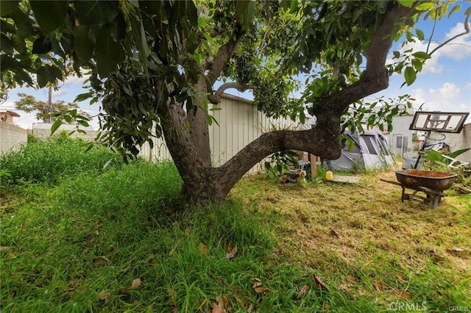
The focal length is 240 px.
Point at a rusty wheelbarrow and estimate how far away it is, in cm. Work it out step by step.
Position in the image: (423, 185)
Edge pixels: (380, 179), (450, 186)
Apparent size = √((450 - 380)² + (186 - 179)²) = 70 px
Actual size ≈ 104.7 cm
Depth = focal length × actual size / apparent size = 240 × 104.7 / 70 = 359.0 cm
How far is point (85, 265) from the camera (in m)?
2.22
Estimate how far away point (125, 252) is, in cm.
233.8
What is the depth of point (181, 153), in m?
2.82
